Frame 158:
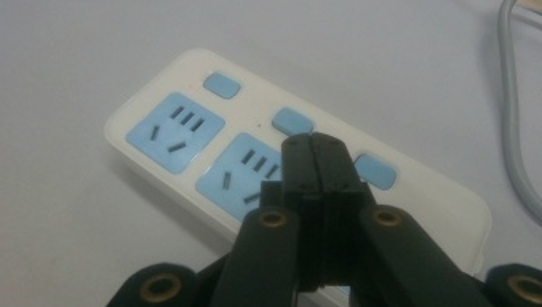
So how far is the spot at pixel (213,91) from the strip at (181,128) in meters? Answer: About 0.025 m.
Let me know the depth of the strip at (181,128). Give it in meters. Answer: I'd estimate 0.161 m.
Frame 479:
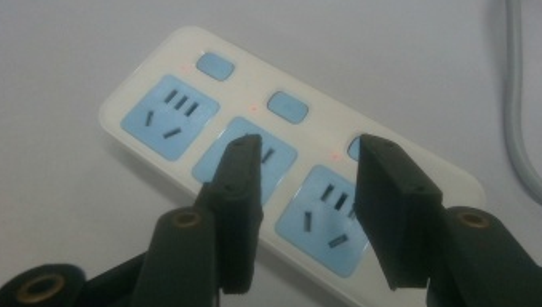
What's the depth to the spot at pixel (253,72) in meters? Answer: Its depth is about 0.166 m.
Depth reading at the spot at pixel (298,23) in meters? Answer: 0.213 m from the camera.
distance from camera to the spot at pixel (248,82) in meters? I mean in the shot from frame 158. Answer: It's 0.174 m away.
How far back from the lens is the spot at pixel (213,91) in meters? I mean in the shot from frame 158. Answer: Close to 0.171 m.
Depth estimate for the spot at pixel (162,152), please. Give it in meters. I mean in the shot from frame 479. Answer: That's 0.152 m.
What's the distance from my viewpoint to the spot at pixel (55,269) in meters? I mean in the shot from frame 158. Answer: 0.160 m from the camera.
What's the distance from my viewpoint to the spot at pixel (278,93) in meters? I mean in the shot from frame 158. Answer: I'd say 0.170 m.
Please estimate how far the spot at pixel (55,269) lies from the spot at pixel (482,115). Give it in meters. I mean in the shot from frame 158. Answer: About 0.235 m apart.
